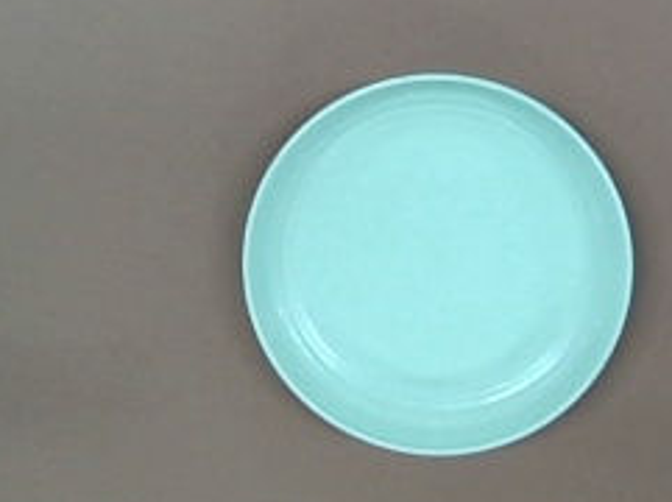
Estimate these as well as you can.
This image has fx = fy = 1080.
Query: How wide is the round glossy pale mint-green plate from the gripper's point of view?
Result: roughly 7.8 inches
